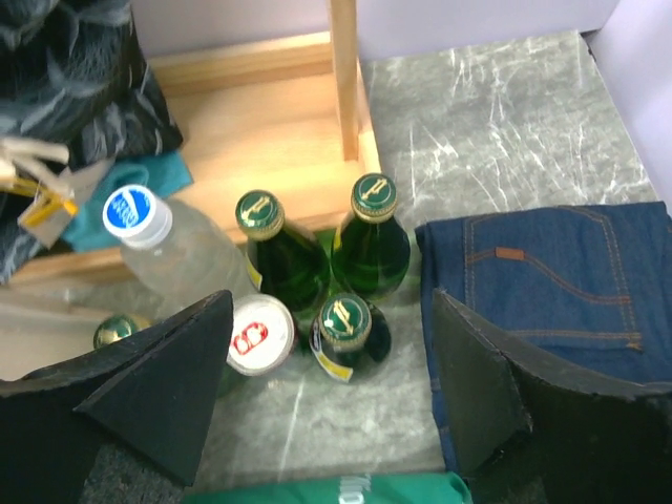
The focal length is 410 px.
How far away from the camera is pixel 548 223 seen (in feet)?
1.306

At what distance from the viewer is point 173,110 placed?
0.488 meters

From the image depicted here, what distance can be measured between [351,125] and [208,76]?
197 millimetres

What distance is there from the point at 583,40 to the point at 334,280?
0.491 meters

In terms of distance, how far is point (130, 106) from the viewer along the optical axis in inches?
15.89

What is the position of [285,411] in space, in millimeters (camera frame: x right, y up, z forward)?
(-54, -150, 380)

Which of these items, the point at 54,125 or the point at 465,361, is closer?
the point at 465,361

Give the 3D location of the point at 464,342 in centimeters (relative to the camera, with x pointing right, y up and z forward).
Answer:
(3.1, -2.4, 10.5)

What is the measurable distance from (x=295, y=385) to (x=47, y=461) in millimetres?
341

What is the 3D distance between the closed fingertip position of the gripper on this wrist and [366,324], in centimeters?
7.6

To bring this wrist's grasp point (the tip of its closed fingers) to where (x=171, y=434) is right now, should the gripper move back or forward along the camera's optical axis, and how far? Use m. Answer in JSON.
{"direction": "back", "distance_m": 0.050}

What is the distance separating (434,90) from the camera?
1.614 ft

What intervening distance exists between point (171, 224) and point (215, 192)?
22.3cm

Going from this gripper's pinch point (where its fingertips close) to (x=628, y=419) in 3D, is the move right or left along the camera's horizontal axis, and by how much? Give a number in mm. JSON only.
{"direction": "right", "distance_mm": 37}

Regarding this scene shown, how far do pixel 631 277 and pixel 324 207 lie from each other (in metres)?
0.303

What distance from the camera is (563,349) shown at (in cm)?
36.8

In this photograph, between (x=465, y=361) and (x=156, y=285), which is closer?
(x=465, y=361)

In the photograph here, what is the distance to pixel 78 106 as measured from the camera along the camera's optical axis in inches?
13.05

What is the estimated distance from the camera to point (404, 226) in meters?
0.436

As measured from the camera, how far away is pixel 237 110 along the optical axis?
0.485m

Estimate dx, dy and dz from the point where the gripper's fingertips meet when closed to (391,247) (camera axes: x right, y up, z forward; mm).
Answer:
(39, 20, 147)

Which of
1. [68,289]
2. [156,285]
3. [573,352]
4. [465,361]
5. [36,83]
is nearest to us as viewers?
[465,361]

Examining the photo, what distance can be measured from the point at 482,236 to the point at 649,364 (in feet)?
0.581

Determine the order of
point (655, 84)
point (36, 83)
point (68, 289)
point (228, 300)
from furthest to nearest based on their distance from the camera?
point (655, 84) → point (68, 289) → point (36, 83) → point (228, 300)

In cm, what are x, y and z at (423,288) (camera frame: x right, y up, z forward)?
(7.5, -3.6, 38.8)

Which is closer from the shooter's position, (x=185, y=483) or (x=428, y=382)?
(x=185, y=483)

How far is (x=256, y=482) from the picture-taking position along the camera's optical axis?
360 millimetres
